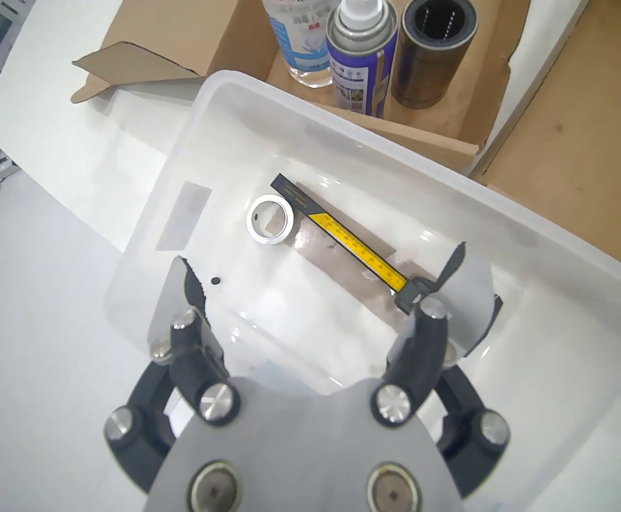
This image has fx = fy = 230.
Measure how far the tray @ (338, 131) and the point at (364, 185) are from each other. Answer in centimetres.

approx. 9.2 cm

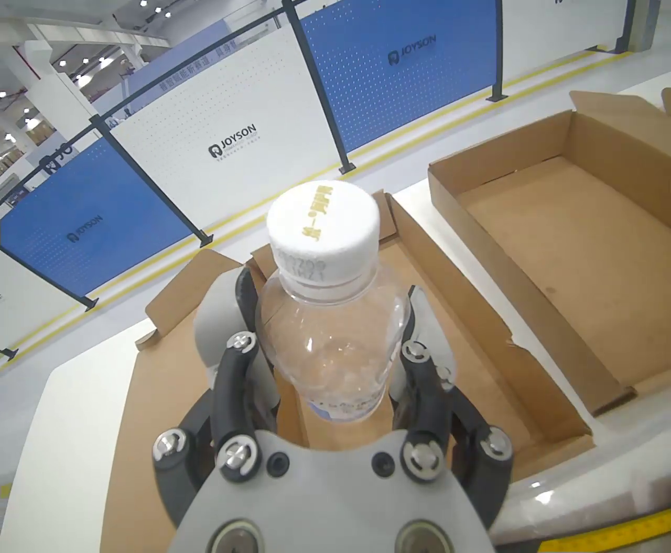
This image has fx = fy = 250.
Measure how far the white cap @ (322, 224) and the point at (496, 34) are from each other. Answer in centimetres.

approx. 288.3 cm

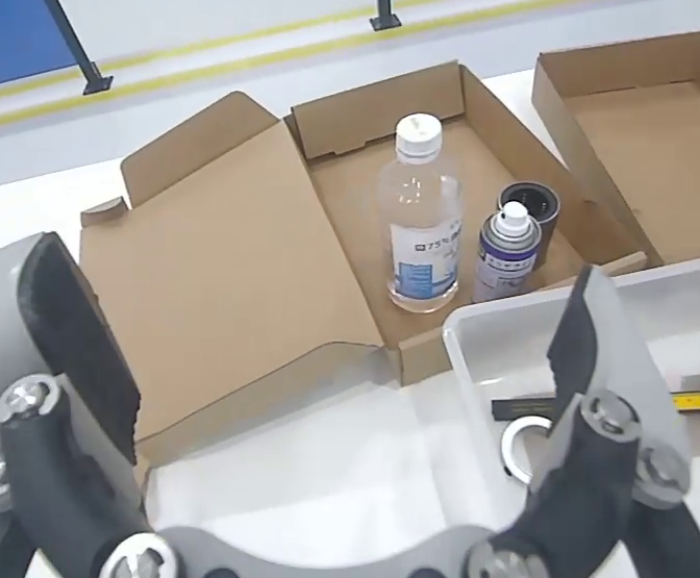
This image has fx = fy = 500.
Measure how far the spray can @ (509, 253) and the point at (380, 300) are from each other. Answer in centimetres.

approx. 13.7 cm

